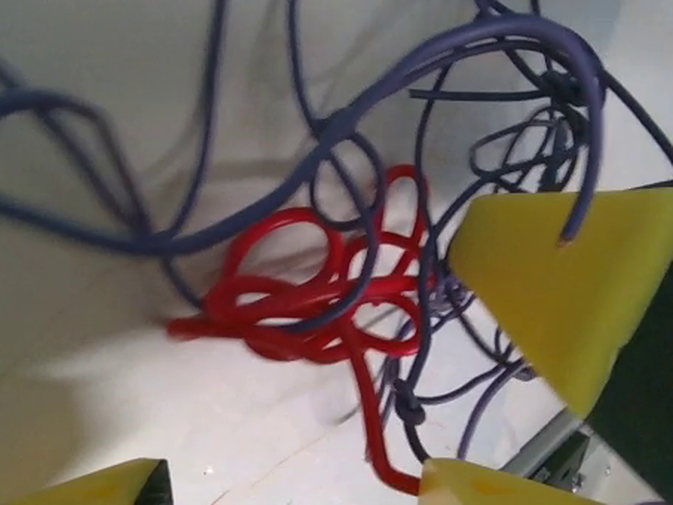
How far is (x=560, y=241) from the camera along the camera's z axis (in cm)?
9.3

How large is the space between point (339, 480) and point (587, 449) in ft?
1.113

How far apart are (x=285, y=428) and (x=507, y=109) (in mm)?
112

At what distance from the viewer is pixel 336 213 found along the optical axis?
0.129 m

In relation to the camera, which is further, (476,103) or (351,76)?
(476,103)

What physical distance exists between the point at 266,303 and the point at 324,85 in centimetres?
4.3

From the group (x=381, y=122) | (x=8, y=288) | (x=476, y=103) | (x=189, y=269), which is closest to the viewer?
(x=8, y=288)

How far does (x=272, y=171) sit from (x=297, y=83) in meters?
0.016

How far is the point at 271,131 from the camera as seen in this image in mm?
106

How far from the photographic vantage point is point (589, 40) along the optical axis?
0.212 metres

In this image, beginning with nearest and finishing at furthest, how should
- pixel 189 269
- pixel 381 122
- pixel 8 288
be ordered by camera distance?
pixel 8 288
pixel 189 269
pixel 381 122

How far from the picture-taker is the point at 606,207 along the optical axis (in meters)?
0.088

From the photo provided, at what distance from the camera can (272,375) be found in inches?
5.03

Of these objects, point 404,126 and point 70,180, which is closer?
point 70,180

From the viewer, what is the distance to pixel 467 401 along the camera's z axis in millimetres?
231

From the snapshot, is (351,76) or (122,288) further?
(351,76)

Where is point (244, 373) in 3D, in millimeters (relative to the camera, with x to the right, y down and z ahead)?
(-19, 25, 120)

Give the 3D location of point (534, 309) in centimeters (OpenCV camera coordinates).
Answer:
(3.1, 0.9, 9.5)

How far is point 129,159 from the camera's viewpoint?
8.4cm

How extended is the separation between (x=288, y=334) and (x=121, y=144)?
45 millimetres

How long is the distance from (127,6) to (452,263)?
0.235ft

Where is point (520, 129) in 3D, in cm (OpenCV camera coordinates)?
(5.7, -3.8, 18.9)

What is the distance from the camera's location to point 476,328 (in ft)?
0.694
